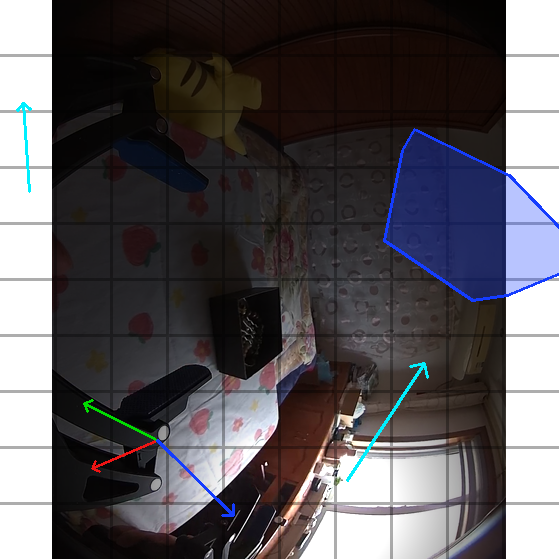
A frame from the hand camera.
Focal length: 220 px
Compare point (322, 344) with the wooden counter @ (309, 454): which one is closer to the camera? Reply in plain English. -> The wooden counter @ (309, 454) is closest.
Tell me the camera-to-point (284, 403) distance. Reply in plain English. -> I'd say 1.69 meters.
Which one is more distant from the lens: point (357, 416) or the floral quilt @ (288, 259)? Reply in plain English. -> I'd go with point (357, 416).
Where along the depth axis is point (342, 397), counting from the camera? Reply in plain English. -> Depth: 1.65 meters.
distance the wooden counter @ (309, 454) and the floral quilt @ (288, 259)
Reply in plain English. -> Straight line: 1.34 meters.
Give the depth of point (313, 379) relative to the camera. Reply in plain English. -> Approximately 1.87 meters.
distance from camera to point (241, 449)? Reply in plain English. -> 0.36 meters from the camera.
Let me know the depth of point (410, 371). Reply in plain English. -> I'd estimate 1.85 meters.
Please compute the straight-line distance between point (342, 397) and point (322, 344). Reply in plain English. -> About 0.70 meters, straight-line.
